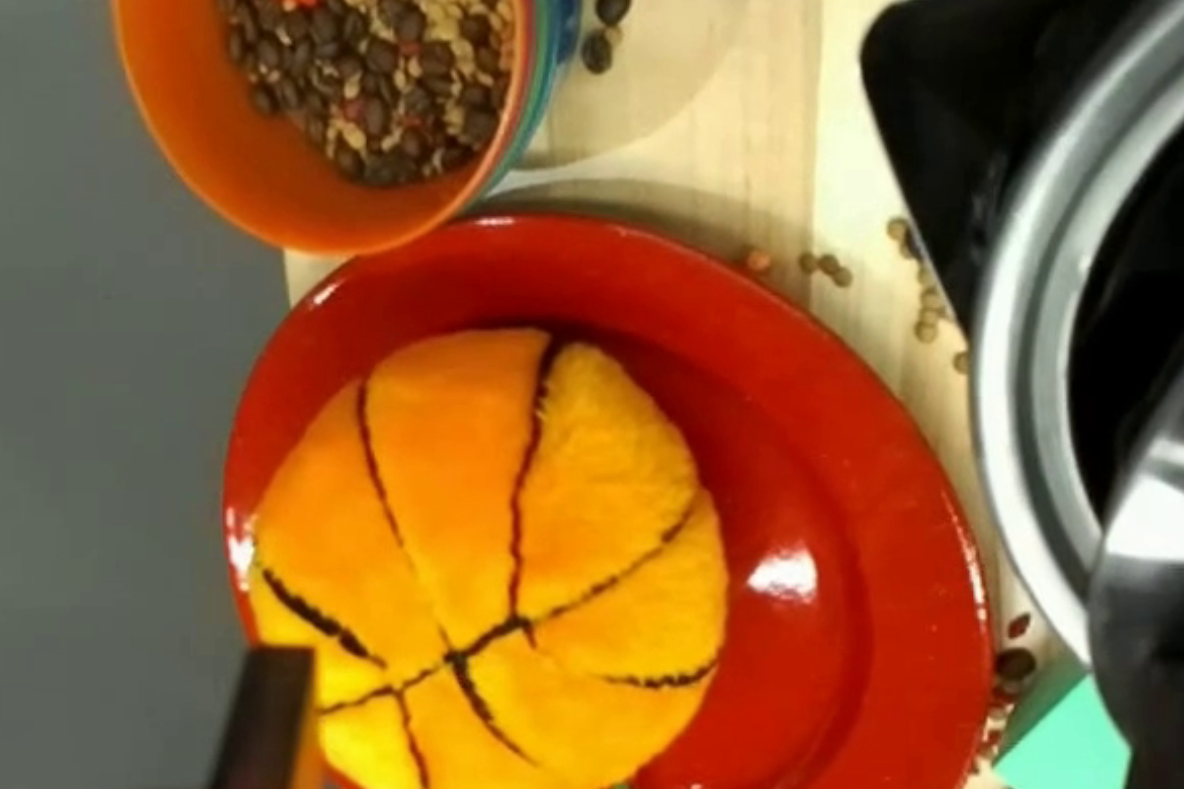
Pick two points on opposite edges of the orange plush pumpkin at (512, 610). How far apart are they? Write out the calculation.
Real span ≈ 13.4 cm
Opposite edges: (377, 368), (609, 783)
Span in pixels = sqrt((609 - 377)^2 + (783 - 368)^2) = 475 px
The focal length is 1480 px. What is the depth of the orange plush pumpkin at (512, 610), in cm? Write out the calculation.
Distance from the camera = focal length * real span / span in pixels = 1480 * 13.4 / 475 = 41.8 cm
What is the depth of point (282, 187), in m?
0.42
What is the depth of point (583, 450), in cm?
39.0
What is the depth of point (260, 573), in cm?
42.5
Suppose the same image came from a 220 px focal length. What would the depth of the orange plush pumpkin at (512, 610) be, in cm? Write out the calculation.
Distance from the camera = focal length * real span / span in pixels = 220 * 13.4 / 475 = 6.2 cm
